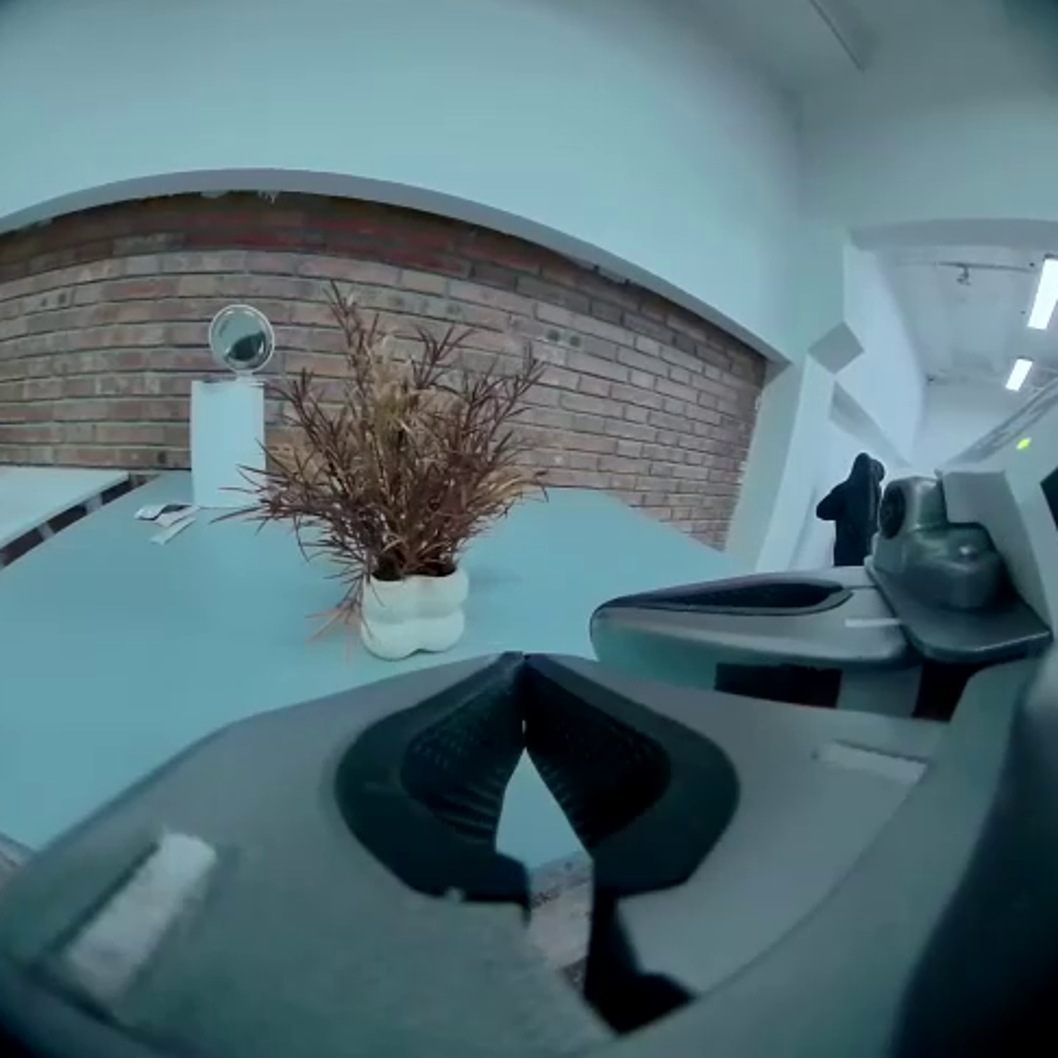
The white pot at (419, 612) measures 3.2 inches across.
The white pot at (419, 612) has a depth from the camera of 9.7 inches.
